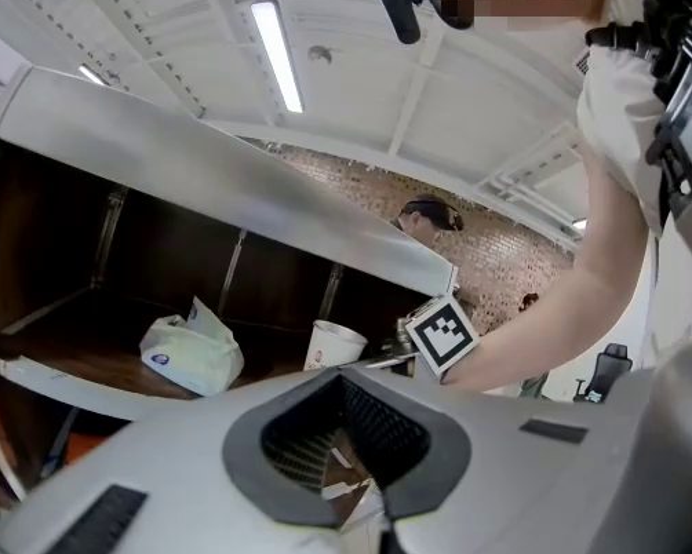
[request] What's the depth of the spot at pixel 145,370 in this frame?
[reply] 20 cm
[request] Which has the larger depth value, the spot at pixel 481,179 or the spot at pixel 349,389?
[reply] The spot at pixel 481,179
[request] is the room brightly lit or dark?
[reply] brightly lit
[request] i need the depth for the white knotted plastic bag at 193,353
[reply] 25 cm
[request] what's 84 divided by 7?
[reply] 12
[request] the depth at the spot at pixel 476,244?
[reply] 235 cm
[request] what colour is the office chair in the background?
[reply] black
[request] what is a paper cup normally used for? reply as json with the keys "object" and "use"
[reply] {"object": "paper cup", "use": "holding drinks"}
